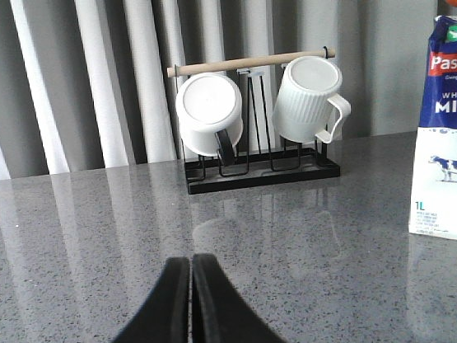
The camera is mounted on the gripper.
Prompt: How wide does the hand have to open to take the cup at (311, 82)? A rough figure will do.
Response: roughly 100 millimetres

